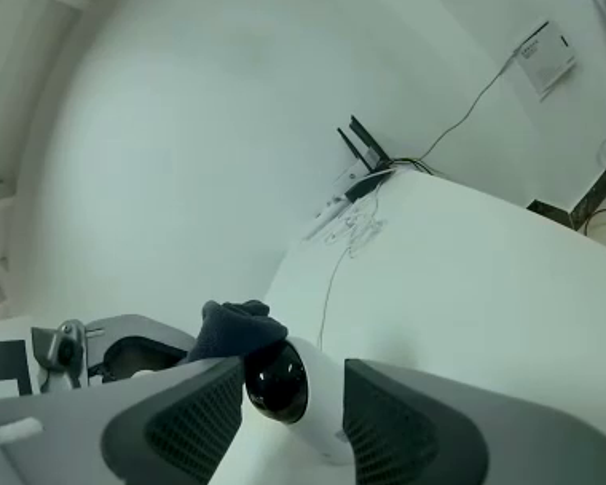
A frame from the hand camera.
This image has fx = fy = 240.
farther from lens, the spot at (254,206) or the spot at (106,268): the spot at (106,268)
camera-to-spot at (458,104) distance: 73.2 cm
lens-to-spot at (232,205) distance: 109.5 cm
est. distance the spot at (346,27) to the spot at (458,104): 53.3 cm
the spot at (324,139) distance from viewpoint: 96.1 cm
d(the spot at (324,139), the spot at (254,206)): 43.0 cm
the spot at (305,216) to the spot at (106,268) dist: 135.4 cm
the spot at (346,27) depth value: 78.0 cm
